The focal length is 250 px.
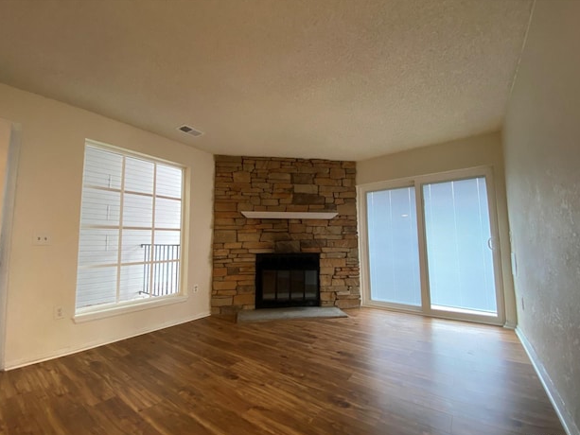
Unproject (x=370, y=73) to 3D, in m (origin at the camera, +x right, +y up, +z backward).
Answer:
(0.66, 1.18, -2.05)

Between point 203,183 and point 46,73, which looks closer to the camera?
point 46,73

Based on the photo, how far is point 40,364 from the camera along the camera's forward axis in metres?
2.09

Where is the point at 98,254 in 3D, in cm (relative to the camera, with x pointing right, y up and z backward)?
(-217, -43, -277)

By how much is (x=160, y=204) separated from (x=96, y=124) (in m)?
1.14

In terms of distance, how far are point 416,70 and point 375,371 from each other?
245cm

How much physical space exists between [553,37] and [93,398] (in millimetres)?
3450

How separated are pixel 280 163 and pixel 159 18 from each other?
263cm

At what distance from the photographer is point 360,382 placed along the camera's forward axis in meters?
1.81

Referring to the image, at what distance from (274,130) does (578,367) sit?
10.1 feet

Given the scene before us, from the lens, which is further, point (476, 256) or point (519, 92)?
point (476, 256)

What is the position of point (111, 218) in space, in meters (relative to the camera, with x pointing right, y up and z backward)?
(-2.11, -0.02, -2.89)

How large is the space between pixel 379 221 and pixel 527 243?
6.79ft

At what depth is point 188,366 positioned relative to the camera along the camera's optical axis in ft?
6.77

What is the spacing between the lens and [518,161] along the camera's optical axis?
2.30m

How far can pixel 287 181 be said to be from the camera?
4053 mm

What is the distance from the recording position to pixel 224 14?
1517 mm

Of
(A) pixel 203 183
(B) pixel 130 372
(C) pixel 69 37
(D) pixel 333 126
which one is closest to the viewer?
(C) pixel 69 37

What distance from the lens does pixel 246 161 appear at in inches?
156

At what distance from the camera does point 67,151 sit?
245cm

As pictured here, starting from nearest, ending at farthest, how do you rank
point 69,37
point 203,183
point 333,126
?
1. point 69,37
2. point 333,126
3. point 203,183

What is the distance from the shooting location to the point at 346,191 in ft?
13.8

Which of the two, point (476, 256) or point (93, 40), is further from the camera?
point (476, 256)
